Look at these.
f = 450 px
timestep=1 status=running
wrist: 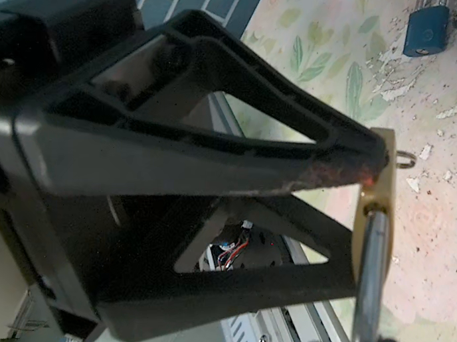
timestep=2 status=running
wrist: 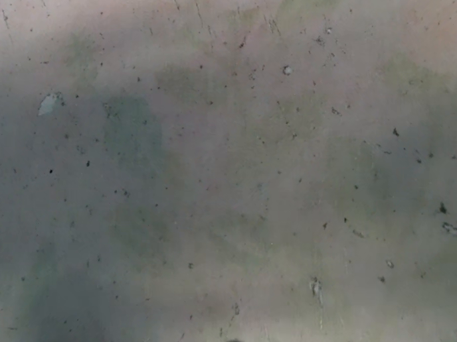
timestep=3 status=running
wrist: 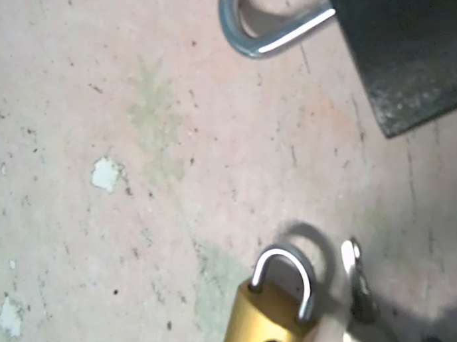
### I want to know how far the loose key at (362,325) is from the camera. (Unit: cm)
It's 10.4 cm away.

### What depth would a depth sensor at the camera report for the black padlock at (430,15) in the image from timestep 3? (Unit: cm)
Close to 6.7 cm.

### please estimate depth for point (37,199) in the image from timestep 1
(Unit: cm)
12.8 cm from the camera.

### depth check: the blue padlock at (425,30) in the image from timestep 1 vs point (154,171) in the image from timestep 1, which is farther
It's the blue padlock at (425,30) in the image from timestep 1.

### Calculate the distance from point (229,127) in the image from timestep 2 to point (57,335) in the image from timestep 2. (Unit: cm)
About 12.4 cm.

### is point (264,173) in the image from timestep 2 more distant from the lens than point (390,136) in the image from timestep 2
Yes.

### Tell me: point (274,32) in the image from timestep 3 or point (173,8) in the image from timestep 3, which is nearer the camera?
Looks like point (274,32) in the image from timestep 3.

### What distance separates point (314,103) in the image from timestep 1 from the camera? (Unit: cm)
12.2 cm.

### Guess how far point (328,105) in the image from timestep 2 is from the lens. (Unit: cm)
Around 19.0 cm.

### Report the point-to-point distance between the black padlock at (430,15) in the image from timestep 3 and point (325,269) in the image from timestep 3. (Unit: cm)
Best guess: 6.3 cm.

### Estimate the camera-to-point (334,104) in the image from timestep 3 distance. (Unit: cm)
Looks like 9.7 cm.

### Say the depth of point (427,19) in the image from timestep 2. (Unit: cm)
I'd estimate 17.0 cm.

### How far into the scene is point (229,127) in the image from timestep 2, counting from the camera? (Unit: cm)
Point (229,127) in the image from timestep 2 sits about 21.5 cm away.

